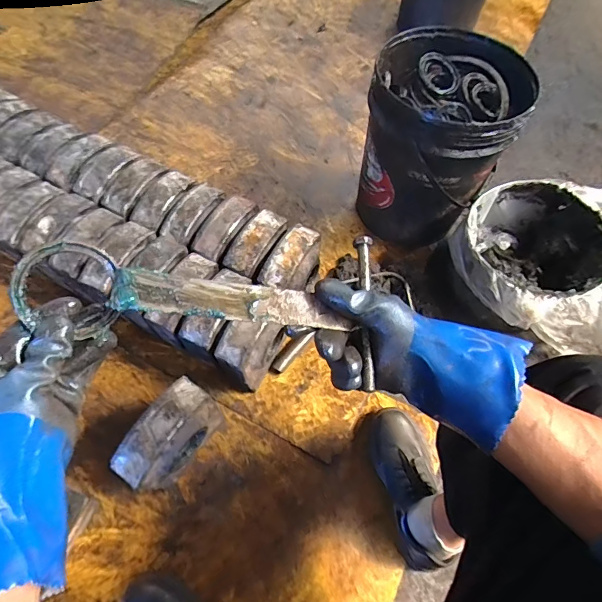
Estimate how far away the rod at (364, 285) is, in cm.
40.6
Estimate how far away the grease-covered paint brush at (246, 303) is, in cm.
38.1
